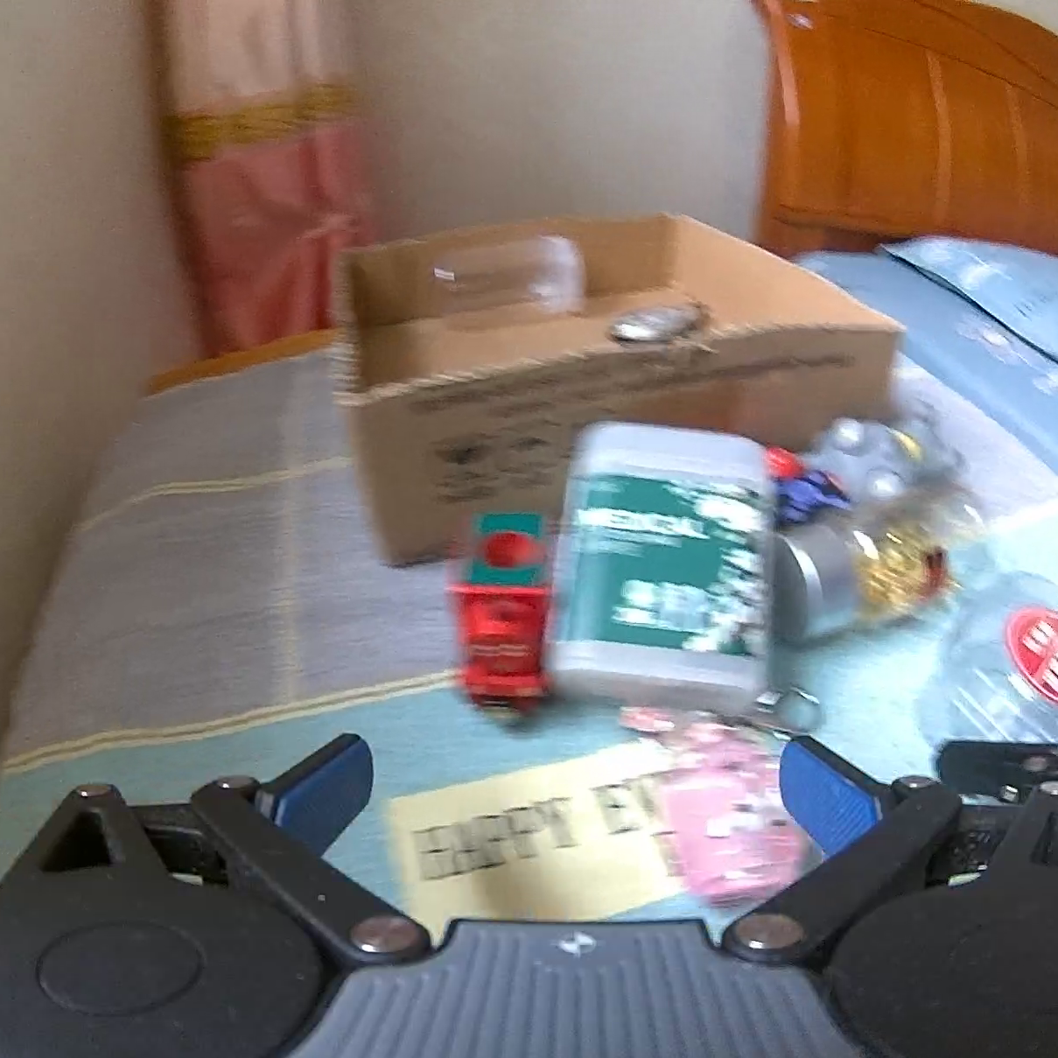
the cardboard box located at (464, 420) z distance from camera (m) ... 0.218
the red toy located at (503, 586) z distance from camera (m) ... 0.182
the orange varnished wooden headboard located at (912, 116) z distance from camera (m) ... 0.832
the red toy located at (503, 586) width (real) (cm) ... 2.5
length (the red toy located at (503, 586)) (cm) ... 6.2
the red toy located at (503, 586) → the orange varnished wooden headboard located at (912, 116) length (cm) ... 123.8
